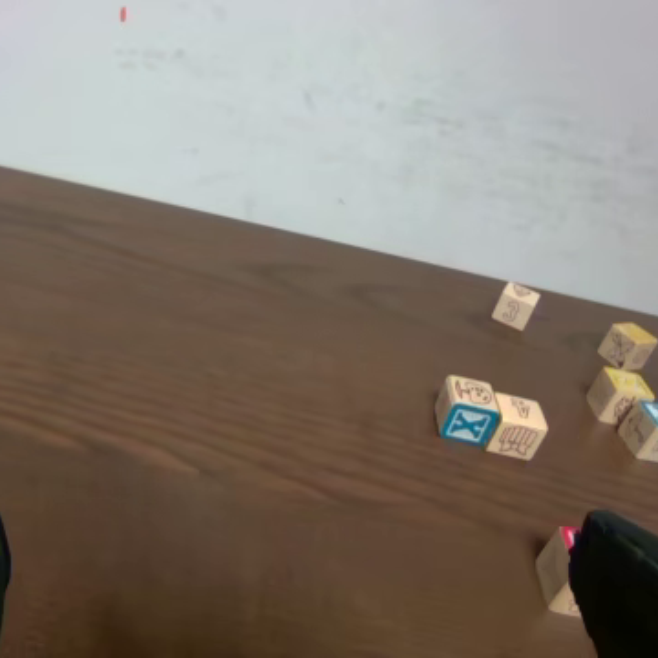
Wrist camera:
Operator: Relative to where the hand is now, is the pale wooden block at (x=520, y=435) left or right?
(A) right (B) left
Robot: (A) right
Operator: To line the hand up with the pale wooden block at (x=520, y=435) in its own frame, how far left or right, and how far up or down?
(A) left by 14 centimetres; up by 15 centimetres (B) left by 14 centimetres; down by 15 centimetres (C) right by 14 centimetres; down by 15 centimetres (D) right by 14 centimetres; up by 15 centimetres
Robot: (C) right by 14 centimetres; down by 15 centimetres
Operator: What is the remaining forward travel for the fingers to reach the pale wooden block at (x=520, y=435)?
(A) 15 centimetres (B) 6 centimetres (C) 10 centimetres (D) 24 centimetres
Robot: (D) 24 centimetres
